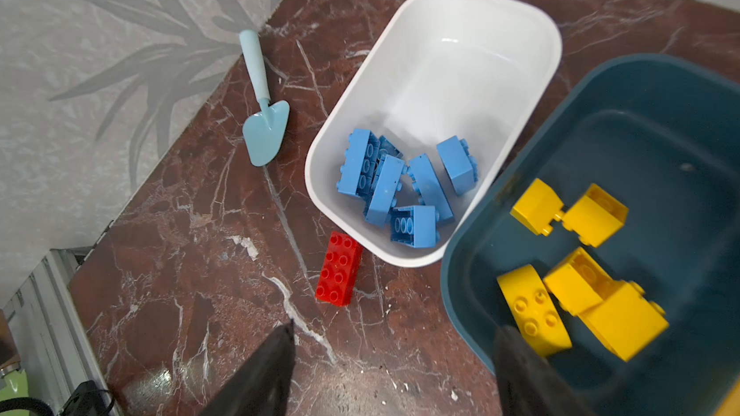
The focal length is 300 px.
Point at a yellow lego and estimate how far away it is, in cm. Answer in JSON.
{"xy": [525, 294], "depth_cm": 24.2}
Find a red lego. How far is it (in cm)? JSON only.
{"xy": [334, 289], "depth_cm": 29.5}
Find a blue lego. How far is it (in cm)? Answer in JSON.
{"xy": [461, 164], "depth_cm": 24.4}
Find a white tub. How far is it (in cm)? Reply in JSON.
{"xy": [455, 73], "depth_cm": 33.8}
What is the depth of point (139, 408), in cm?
34.6
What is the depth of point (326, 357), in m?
0.30
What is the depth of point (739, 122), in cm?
21.0
